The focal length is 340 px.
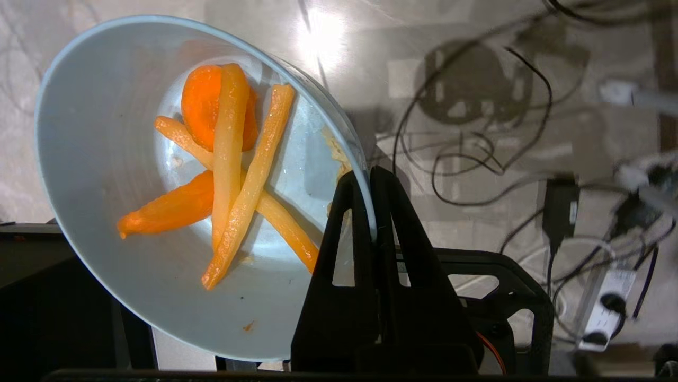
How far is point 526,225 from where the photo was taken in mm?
699

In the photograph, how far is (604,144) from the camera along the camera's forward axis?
61.6cm

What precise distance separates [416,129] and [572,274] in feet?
1.53

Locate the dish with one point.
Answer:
[105,159]

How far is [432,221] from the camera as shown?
0.73 meters

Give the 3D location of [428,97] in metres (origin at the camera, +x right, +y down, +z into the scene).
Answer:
(0.161, -0.175, 0.628)

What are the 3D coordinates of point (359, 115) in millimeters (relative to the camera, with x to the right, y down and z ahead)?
(36, -147, 661)

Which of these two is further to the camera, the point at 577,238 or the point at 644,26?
the point at 577,238

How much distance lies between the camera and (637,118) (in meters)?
0.59

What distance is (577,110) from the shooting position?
60.0cm

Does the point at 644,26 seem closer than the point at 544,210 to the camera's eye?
Yes

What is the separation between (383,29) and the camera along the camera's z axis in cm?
59.7

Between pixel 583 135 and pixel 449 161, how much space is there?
23.7 cm

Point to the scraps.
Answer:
(228, 175)

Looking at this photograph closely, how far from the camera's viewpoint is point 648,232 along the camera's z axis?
0.66 m

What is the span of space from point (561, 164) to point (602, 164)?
2.82 inches

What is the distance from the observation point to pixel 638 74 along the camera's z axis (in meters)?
0.56

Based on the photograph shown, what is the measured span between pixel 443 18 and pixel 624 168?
0.42m
